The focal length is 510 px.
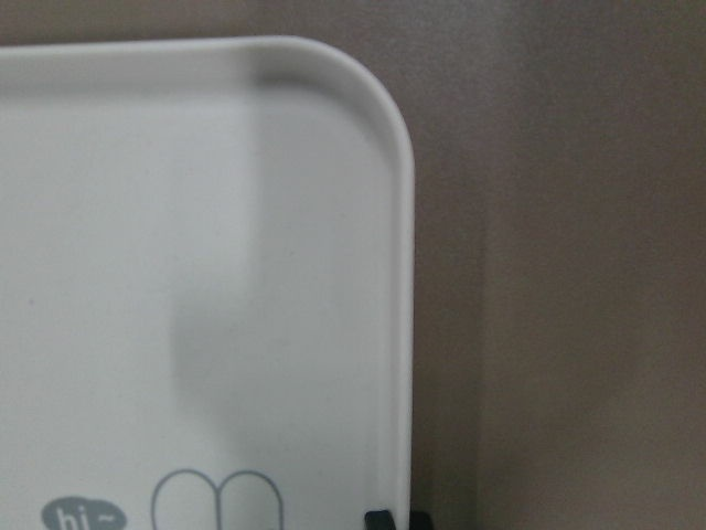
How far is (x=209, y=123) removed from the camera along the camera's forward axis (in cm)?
14.5

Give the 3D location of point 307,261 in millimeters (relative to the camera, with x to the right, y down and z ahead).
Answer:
(-14, -1, 148)

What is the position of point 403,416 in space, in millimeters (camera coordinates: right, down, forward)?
(14, 44, 146)

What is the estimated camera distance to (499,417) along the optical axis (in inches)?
5.84

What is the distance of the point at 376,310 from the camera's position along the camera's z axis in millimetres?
149

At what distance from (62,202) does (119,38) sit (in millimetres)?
50

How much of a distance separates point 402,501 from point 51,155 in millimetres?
144

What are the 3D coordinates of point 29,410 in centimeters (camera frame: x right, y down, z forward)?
(-10.1, 4.6, 15.8)

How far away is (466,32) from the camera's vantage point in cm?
13.6

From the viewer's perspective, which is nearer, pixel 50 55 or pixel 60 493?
pixel 50 55

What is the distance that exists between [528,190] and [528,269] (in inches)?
0.86

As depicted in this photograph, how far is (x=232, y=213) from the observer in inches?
5.82

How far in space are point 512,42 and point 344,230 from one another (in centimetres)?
6.7

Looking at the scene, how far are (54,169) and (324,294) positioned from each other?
8.8 cm

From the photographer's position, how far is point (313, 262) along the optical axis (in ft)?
0.486

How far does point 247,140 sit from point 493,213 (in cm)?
7.2

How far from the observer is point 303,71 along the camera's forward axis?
13.8 centimetres

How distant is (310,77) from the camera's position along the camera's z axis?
5.50 inches

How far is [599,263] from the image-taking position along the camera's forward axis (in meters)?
0.140
